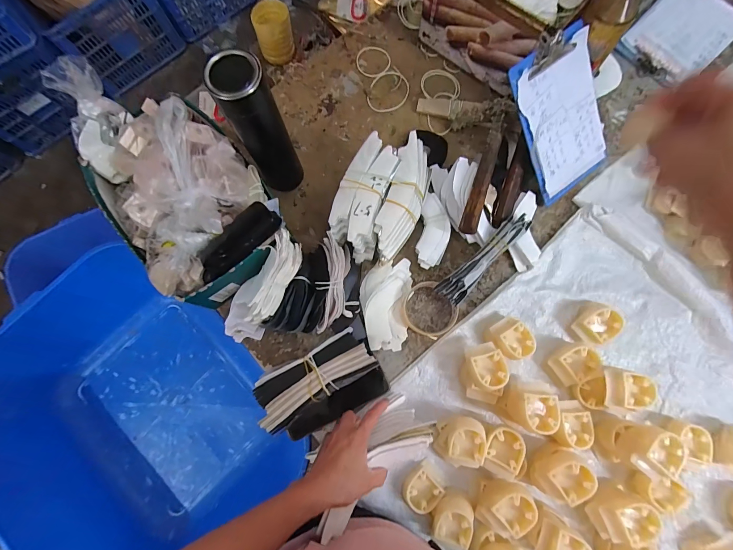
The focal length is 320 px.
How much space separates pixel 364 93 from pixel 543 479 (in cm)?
67.1

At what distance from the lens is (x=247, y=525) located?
0.32 m

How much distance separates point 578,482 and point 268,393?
41.8 centimetres

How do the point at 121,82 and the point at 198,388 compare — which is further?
the point at 121,82

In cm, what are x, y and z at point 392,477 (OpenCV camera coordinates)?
(3.7, 29.2, 46.3)

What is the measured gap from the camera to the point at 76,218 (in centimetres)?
122.3

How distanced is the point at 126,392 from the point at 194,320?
0.21 metres

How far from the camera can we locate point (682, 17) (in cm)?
60.0

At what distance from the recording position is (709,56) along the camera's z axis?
1.934 feet

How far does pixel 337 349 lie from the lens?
0.47 m

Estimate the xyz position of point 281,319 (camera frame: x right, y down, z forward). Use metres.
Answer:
(-0.121, 0.064, 0.457)

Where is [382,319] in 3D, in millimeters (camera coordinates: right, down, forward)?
(25, 69, 501)

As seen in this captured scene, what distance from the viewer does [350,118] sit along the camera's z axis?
0.59 m

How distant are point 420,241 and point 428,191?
3.56 inches

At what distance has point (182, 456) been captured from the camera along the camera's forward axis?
0.71 metres

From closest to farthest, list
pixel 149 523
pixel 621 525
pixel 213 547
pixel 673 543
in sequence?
1. pixel 213 547
2. pixel 621 525
3. pixel 673 543
4. pixel 149 523

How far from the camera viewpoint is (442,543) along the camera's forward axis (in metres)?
0.42

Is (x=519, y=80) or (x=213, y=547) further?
(x=519, y=80)

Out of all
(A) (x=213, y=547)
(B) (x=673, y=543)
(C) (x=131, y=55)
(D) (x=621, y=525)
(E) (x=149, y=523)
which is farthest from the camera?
(C) (x=131, y=55)

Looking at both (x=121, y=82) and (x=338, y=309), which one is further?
(x=121, y=82)

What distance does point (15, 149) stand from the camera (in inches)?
54.94

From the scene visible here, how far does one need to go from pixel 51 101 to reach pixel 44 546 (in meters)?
1.60

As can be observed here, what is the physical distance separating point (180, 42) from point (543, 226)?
5.787 ft
